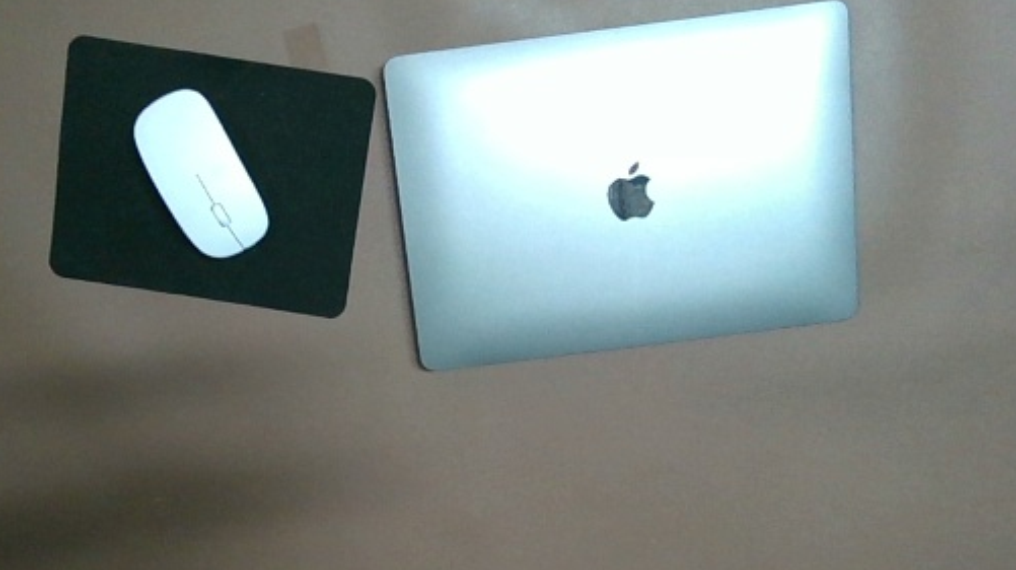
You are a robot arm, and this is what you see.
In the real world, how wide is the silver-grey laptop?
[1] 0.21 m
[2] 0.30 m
1
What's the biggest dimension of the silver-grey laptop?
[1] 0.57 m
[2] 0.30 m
2
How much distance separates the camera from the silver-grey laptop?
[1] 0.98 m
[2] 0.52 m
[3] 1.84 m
2
